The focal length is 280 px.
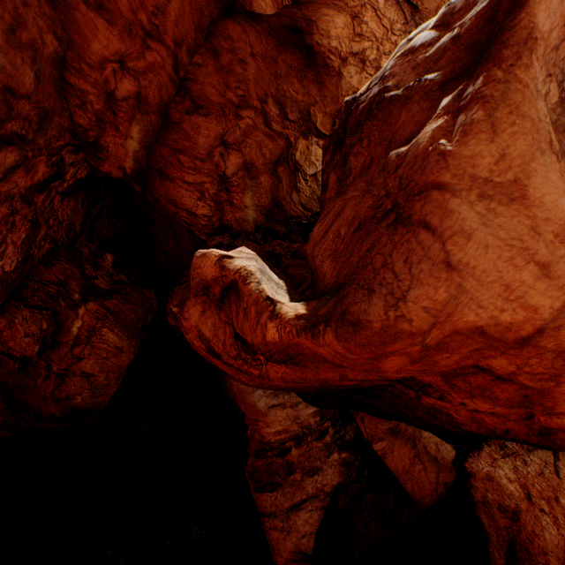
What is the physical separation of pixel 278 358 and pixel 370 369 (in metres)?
1.79

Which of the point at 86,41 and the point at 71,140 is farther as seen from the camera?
the point at 71,140

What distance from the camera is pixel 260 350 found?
563cm

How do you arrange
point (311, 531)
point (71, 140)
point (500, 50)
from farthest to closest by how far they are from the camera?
point (71, 140) → point (311, 531) → point (500, 50)

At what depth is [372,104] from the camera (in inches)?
233

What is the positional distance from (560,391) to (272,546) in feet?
33.7

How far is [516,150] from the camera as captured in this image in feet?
11.7

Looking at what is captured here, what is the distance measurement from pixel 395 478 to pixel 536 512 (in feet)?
15.4

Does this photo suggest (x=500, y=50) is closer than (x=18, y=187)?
Yes

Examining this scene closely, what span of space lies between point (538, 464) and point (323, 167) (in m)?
10.0

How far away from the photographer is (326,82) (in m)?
12.9

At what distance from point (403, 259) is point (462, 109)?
236cm

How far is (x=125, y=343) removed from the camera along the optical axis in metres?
13.9

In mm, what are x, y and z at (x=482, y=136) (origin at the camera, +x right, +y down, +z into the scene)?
(2546, -1861, 3598)

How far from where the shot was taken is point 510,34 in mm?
3850

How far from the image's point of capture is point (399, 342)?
142 inches

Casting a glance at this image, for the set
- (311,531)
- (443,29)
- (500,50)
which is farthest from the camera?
(311,531)

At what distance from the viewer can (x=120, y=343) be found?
13.6m

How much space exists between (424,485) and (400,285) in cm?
917

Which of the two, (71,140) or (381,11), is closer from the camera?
(71,140)

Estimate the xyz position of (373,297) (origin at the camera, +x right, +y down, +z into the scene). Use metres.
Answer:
(1.19, 0.20, 3.69)

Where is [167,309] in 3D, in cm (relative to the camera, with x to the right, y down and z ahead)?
(-386, 90, 946)

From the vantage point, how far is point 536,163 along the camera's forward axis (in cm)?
361
